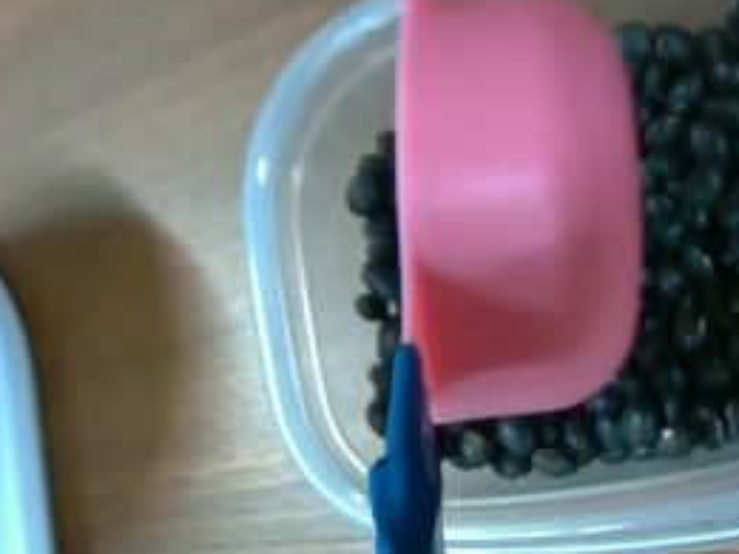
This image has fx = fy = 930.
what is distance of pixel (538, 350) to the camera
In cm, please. 13.1 centimetres, roughly.
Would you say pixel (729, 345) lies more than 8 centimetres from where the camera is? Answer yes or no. Yes
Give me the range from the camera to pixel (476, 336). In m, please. Close to 0.130 metres.
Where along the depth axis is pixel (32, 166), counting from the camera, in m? I'd estimate 0.383 metres.
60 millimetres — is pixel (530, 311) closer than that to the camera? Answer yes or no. No
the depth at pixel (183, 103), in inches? Close to 13.2 inches.
